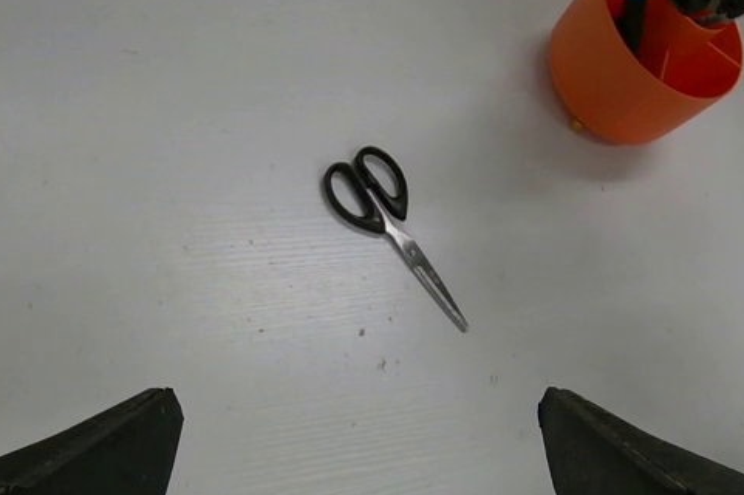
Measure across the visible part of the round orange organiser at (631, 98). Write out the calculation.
Actual span ≈ 14.5 cm
Edges: (563, 14), (708, 106)
Span in pixels = √((708 - 563)² + (106 - 14)²) = 172 px
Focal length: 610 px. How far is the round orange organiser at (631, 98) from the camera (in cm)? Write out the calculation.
Depth = focal length · actual span / span in pixels = 610 · 14.5 / 172 = 51.4 cm
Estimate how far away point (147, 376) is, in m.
0.370
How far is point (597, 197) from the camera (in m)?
0.538
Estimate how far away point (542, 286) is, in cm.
49.3
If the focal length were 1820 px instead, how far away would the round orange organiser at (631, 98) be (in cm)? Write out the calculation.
Depth = focal length · actual span / span in pixels = 1820 · 14.5 / 172 = 153.4 cm
